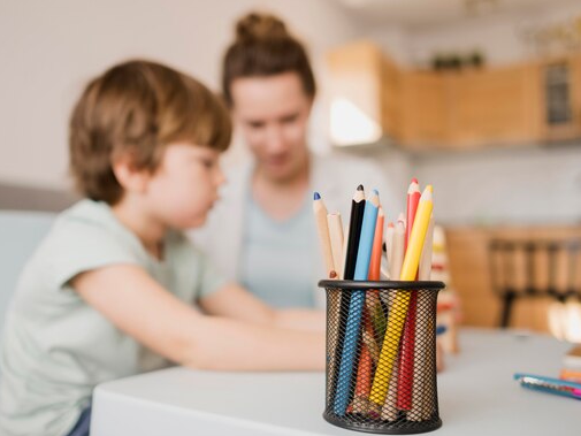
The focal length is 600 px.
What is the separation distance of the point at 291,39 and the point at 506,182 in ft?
12.9

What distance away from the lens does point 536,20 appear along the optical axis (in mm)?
4949

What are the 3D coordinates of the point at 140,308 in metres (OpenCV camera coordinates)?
(-0.18, 0.11, 0.71)

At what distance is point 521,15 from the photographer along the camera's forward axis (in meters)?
4.99

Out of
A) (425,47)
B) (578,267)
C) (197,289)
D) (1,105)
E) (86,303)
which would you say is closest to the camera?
(86,303)

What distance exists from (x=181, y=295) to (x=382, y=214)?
650mm

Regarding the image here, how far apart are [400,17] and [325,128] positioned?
135 centimetres

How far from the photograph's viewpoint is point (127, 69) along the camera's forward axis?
0.94 m

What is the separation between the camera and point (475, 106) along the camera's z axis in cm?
496

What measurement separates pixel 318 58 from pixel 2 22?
2.77 metres

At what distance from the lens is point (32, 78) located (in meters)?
2.23

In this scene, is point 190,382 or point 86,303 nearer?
point 190,382

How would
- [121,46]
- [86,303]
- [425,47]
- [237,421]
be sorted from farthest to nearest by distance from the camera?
[425,47], [121,46], [86,303], [237,421]

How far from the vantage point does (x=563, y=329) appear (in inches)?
161

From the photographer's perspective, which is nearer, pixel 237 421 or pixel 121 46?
pixel 237 421

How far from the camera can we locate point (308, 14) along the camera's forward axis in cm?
430

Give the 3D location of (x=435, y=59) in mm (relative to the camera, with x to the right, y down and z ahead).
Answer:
(1222, -1341, 5109)

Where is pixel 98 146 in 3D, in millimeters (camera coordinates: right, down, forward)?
(-308, -115, 947)

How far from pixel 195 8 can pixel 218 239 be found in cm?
197

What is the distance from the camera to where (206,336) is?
0.67m

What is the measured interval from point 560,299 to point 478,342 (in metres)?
3.08

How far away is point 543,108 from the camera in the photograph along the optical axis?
15.5 ft

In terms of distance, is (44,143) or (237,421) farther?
(44,143)
